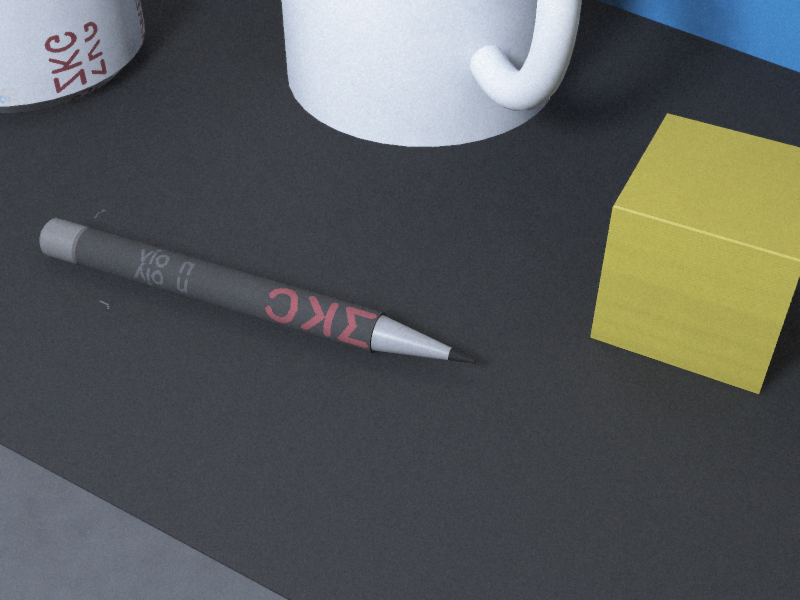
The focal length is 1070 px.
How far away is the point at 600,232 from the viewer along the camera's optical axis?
272 mm

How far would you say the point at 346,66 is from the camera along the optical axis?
0.288 meters

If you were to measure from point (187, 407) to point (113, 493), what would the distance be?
0.083 feet

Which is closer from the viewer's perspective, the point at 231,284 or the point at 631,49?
the point at 231,284

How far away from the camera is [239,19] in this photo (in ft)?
1.154

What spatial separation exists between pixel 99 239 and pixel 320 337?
0.060 m

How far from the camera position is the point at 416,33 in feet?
0.902

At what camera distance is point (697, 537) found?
0.205m

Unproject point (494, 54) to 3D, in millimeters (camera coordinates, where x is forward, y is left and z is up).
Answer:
(279, -25, 64)

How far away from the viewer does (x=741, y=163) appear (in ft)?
0.749

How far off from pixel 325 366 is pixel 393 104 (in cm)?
8.7

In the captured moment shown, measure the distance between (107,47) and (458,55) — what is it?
104 mm

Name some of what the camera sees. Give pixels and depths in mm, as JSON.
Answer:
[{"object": "cube", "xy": [703, 252], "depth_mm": 215}]

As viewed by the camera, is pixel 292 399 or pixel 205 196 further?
pixel 205 196

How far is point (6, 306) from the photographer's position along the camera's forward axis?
252mm

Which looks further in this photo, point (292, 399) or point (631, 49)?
point (631, 49)

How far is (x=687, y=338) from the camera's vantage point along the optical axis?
0.230 meters

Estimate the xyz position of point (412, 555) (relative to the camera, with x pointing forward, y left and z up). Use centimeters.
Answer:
(20.2, -0.2, -4.8)
